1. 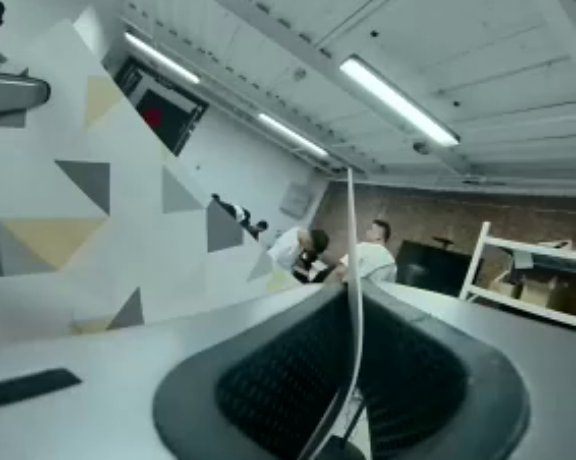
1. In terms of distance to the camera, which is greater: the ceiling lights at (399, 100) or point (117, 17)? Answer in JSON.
{"estimate": "point (117, 17)"}
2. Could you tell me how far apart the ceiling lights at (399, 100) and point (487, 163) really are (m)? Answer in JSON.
{"estimate_m": 1.82}
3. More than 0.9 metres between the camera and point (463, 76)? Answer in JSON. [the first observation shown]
{"estimate": true}
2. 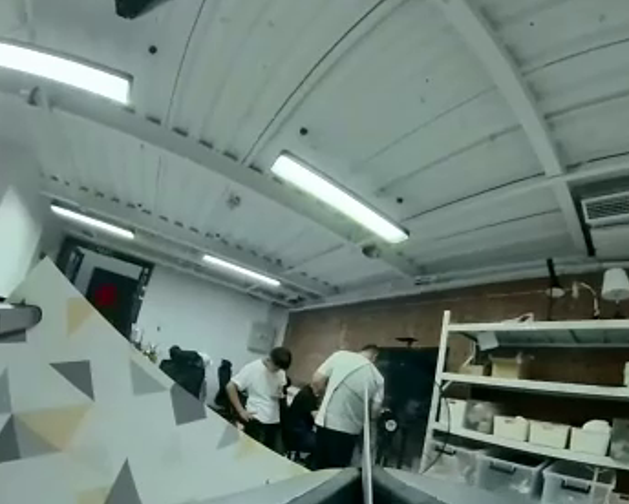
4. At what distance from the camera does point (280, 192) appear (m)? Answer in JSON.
{"estimate_m": 2.59}
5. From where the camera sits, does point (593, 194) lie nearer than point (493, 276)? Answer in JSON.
{"estimate": true}
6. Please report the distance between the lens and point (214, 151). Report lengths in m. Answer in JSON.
{"estimate_m": 2.35}
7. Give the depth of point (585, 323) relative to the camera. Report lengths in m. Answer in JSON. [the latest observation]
{"estimate_m": 1.16}
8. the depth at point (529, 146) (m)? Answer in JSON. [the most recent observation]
{"estimate_m": 1.47}
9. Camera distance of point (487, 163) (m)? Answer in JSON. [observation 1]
{"estimate_m": 2.99}
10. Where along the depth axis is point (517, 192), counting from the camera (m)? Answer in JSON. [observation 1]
{"estimate_m": 2.57}
